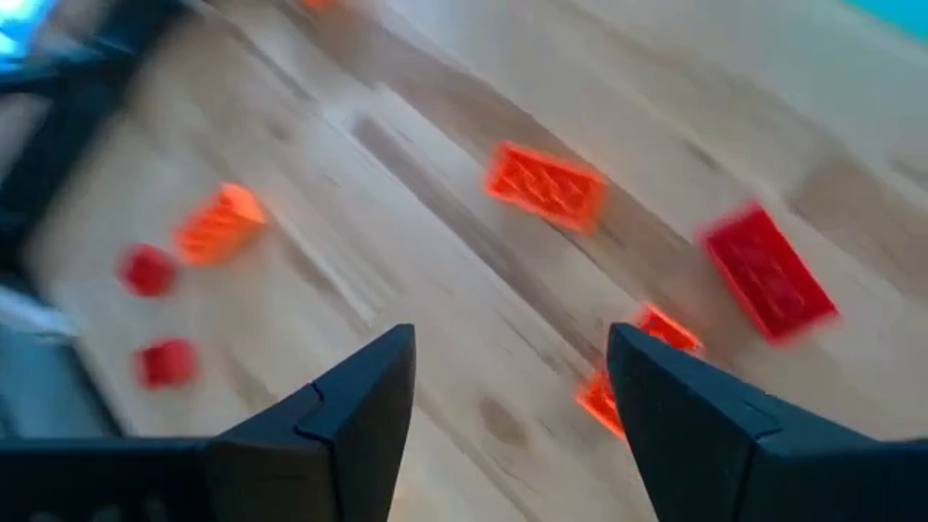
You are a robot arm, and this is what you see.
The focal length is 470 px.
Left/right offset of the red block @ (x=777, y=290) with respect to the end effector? Right 13.6 centimetres
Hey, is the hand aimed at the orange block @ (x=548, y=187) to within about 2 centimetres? No
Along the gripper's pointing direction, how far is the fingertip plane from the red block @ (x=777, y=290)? 11.1 centimetres
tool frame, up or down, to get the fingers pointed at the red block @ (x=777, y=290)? Down
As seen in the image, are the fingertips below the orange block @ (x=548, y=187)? Yes
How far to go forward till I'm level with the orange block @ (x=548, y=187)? 17.4 centimetres
